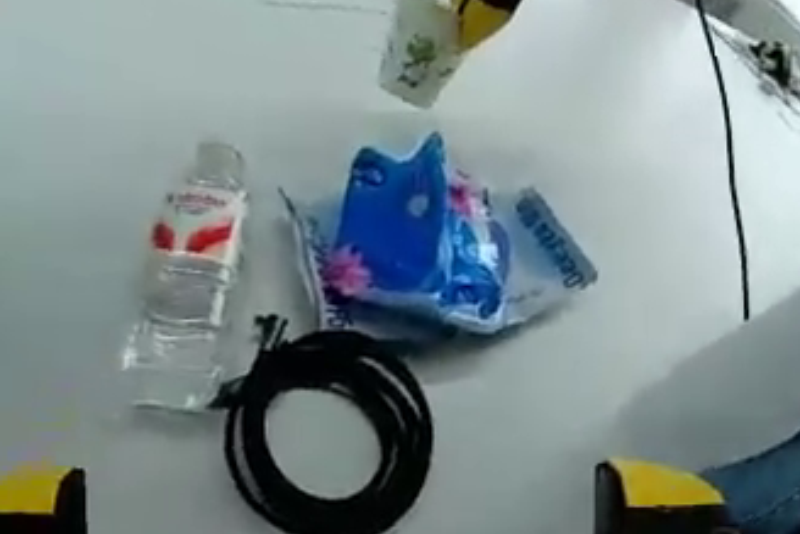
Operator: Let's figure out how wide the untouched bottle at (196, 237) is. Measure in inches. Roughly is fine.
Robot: roughly 2 in
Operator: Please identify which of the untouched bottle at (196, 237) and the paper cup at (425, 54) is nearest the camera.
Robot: the untouched bottle
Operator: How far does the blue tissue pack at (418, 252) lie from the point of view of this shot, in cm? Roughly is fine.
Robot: roughly 31 cm
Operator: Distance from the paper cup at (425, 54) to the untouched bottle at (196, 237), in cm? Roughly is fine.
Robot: roughly 22 cm
